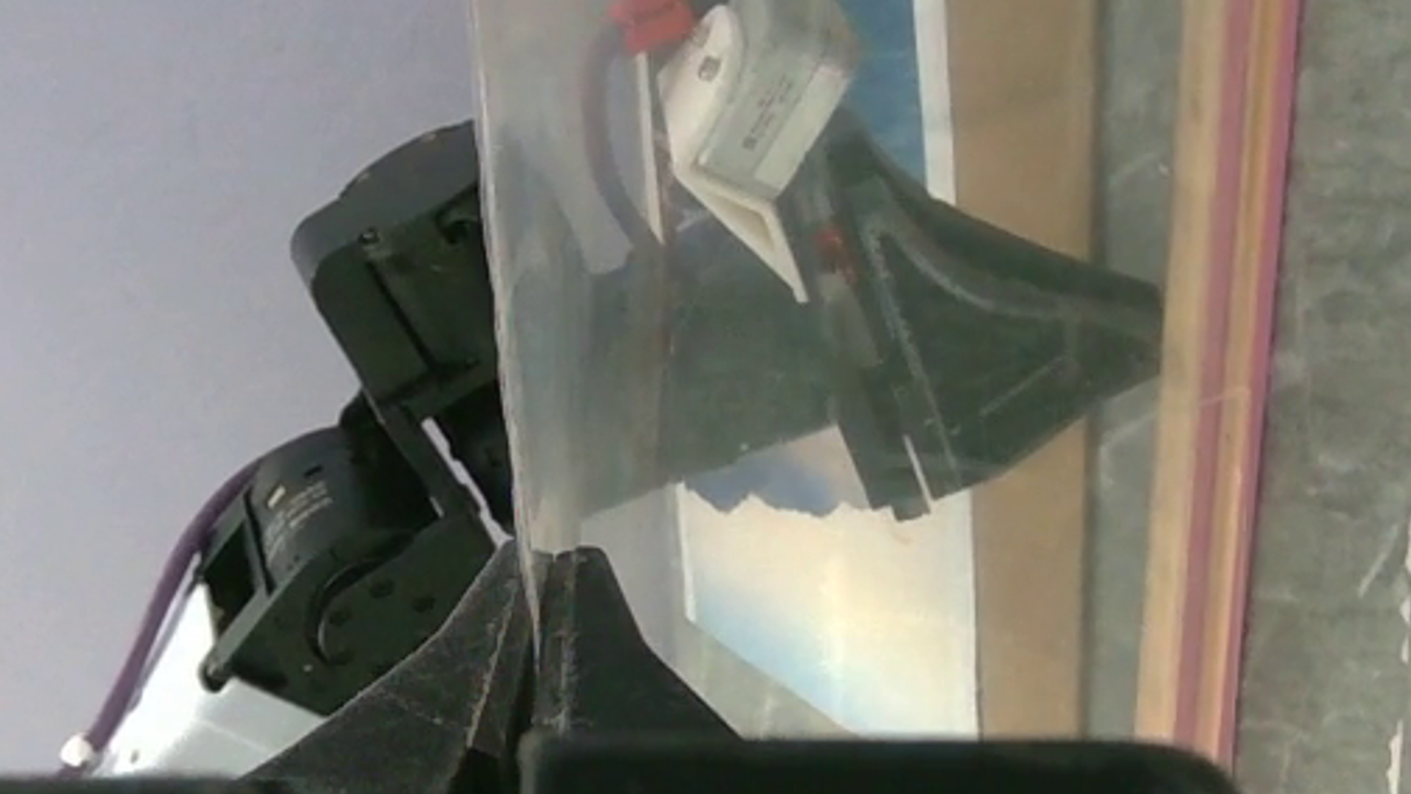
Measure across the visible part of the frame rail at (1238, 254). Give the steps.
True size: about 3.0 cm
Endpoints: (1172, 250), (1278, 257)
Apparent size = sqrt((1278 - 1172)^2 + (257 - 250)^2) = 106 px
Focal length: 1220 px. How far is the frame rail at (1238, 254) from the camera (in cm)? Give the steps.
Depth = focal length * true size / apparent size = 1220 * 3.0 / 106 = 34.5 cm
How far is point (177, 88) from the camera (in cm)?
66.7
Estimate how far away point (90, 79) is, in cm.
65.2
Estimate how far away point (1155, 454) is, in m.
0.377
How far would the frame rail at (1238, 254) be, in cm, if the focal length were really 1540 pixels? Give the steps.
Depth = focal length * true size / apparent size = 1540 * 3.0 / 106 = 43.6 cm
